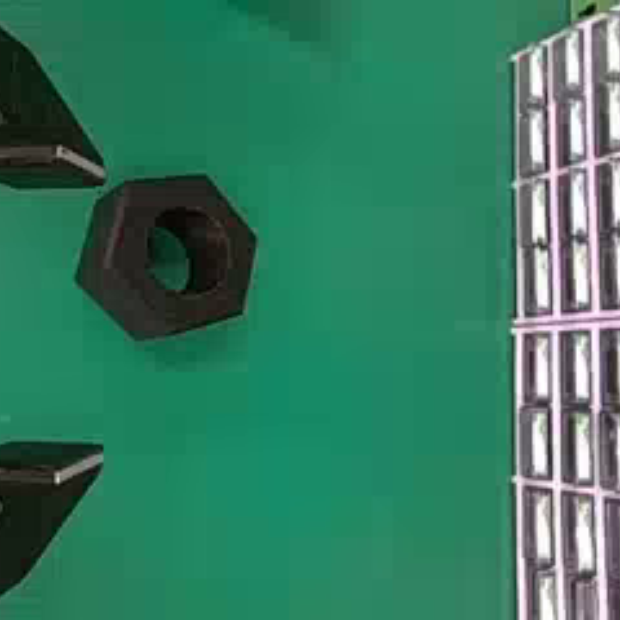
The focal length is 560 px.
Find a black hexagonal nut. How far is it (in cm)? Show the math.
Pixel: (179, 202)
Endpoints: (77, 264), (253, 252)
Apparent span = √((253 − 77)² + (264 − 252)²) = 176 px
Actual span ≈ 9.7 cm
Depth = focal length × actual span / apparent span = 560 × 9.7 / 176 = 30.9 cm
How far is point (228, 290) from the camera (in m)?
0.33
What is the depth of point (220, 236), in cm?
32.8
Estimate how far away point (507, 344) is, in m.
0.61
